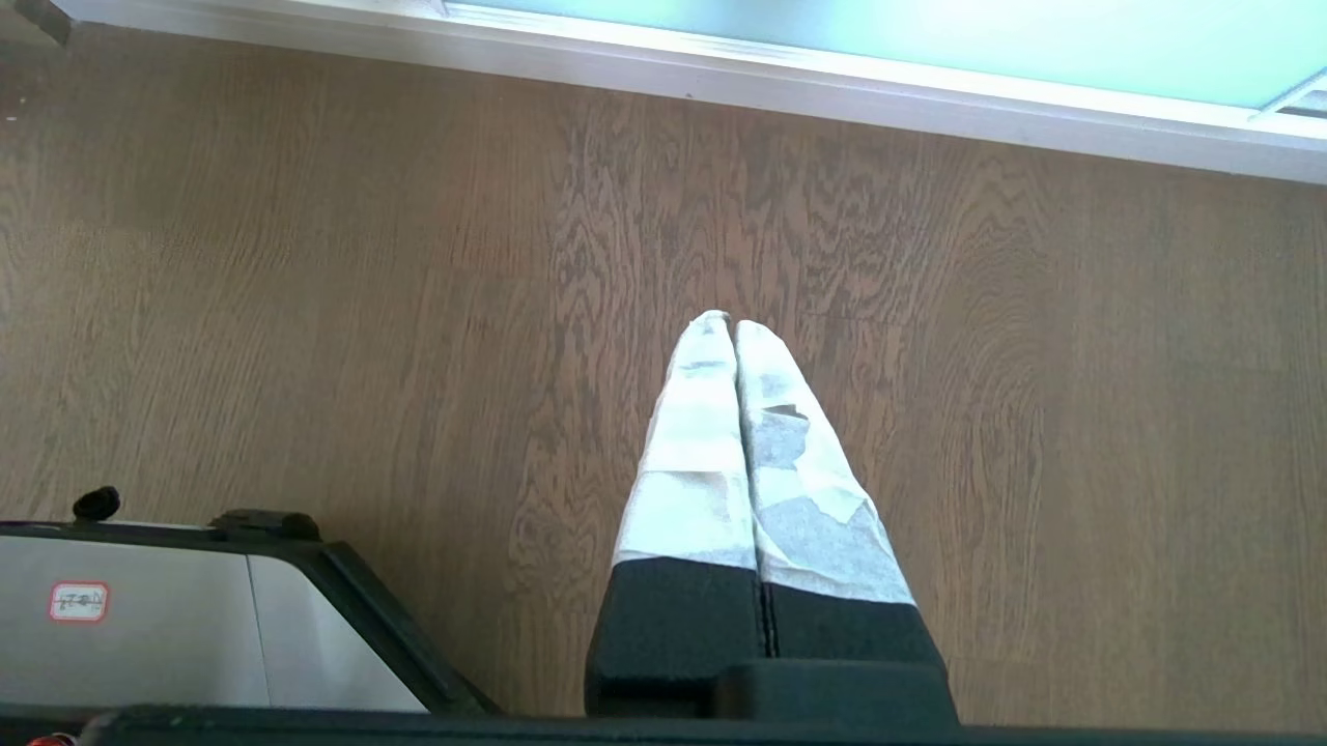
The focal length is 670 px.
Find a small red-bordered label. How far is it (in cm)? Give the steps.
Position in the image: (80, 599)
Opposite edges: (50, 600), (108, 603)
Size in pixels = √((108 - 50)² + (603 - 600)²) = 58 px
Actual size ≈ 3.3 cm
Distance = focal length × actual size / size in pixels = 670 × 3.3 / 58 = 38.1 cm
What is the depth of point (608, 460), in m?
0.674
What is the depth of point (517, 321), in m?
0.691
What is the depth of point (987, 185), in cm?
73.6
